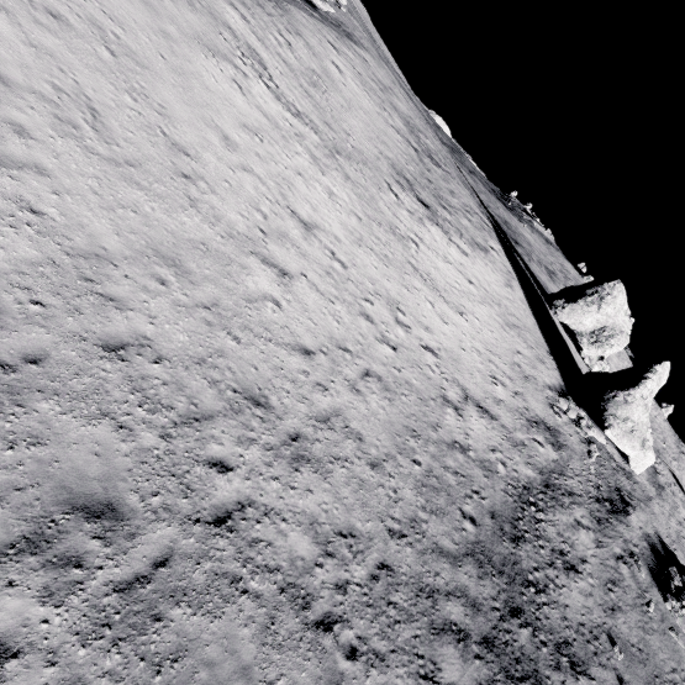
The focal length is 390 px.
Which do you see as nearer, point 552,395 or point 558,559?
point 558,559

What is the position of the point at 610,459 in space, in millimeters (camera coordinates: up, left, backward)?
(-7645, -17624, -25321)

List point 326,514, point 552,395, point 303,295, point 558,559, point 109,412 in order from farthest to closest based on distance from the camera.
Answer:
1. point 552,395
2. point 558,559
3. point 303,295
4. point 326,514
5. point 109,412

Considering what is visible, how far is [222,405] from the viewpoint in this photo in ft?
31.2

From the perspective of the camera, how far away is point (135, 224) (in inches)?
385

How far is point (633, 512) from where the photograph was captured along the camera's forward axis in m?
23.1

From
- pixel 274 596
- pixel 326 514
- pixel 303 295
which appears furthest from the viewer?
pixel 303 295

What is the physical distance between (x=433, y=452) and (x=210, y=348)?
29.8 feet

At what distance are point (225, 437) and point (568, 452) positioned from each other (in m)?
20.5

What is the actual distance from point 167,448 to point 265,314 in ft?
16.1

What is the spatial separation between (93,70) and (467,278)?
20.8 metres

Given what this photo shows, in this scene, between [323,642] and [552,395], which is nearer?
[323,642]

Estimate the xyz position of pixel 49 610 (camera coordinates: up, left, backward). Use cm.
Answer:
(-372, 406, -587)

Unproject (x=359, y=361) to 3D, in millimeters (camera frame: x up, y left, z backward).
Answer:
(-630, -656, -14125)

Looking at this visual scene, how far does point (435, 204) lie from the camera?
88.2 ft

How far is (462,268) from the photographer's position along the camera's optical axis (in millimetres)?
25058

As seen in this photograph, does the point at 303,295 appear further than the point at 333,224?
No

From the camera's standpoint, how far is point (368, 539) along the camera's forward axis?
1081 centimetres

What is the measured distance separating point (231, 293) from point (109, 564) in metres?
6.76

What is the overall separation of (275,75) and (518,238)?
2037 inches

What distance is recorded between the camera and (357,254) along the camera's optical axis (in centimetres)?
1700

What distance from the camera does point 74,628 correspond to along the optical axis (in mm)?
5976

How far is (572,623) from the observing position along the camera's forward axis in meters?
14.6
